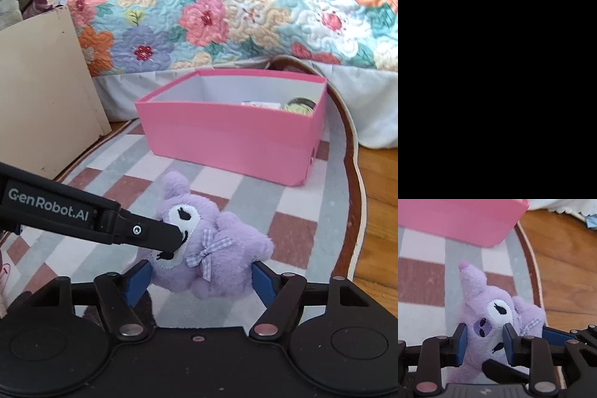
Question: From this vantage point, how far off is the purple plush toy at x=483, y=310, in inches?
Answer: 6.1 in

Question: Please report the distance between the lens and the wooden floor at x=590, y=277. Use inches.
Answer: 19.9 in

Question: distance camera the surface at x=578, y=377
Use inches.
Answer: 2.7 in

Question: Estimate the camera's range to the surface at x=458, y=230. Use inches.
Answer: 11.7 in

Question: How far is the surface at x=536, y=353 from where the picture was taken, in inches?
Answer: 3.5 in

